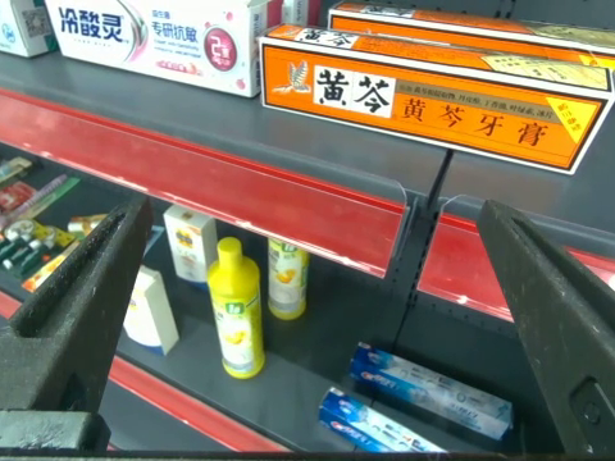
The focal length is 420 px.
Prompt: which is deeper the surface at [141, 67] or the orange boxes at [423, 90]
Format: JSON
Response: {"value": "surface at [141, 67]"}

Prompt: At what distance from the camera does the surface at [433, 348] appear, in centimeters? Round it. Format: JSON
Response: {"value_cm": 62}

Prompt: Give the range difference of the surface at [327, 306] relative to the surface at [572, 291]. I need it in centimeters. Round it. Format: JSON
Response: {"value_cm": 57}

